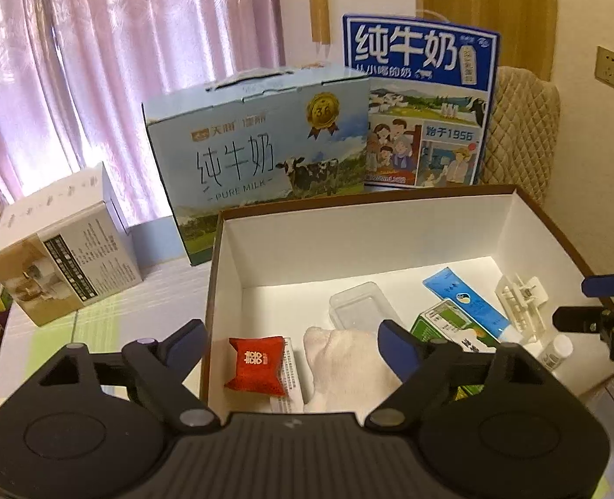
Prompt: Give me the range from the camera to the white clip @ (520, 304). A rough figure will do.
Response: approx. 294 mm

Prompt: Give me the range from the camera to the taller dark-blue milk case @ (424, 103). A rough figure will do.
Response: approx. 415 mm

Prompt: Give me the range from the camera to the spot at pixel (487, 118). A rough figure will do.
Response: approx. 404 mm

